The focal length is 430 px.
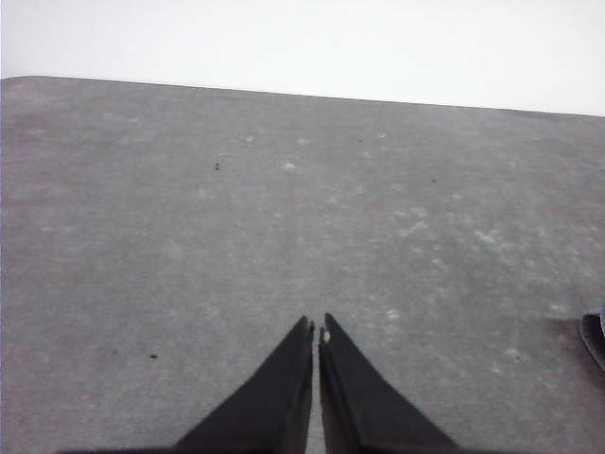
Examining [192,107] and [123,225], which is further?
[192,107]

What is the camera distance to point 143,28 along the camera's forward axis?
0.636 m

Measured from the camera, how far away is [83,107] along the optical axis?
0.569 m

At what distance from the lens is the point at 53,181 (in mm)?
405

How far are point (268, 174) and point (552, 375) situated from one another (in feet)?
1.020

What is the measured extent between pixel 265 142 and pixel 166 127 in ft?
0.414

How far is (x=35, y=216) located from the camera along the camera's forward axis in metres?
0.356

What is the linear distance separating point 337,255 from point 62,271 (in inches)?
7.88

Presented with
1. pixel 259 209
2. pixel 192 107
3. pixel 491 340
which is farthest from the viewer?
pixel 192 107

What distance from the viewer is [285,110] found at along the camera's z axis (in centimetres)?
63.5

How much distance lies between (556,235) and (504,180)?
11.4cm

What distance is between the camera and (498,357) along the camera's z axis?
271 millimetres

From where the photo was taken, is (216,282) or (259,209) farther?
(259,209)

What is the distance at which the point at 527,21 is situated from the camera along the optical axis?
0.651 metres

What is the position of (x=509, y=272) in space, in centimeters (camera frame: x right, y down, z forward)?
(15.6, 3.7, 34.7)

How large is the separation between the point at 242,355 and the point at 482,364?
14.7 cm

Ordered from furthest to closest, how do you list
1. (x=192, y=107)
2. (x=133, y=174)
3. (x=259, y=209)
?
1. (x=192, y=107)
2. (x=133, y=174)
3. (x=259, y=209)

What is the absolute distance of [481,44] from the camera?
2.192ft

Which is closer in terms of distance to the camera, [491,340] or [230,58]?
[491,340]

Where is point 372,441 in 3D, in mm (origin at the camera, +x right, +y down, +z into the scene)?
(9, 35, 70)

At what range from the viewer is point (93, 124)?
0.525 metres

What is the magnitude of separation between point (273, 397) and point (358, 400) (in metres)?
0.016

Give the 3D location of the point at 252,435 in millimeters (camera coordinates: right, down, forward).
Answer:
(-10, 34, 71)
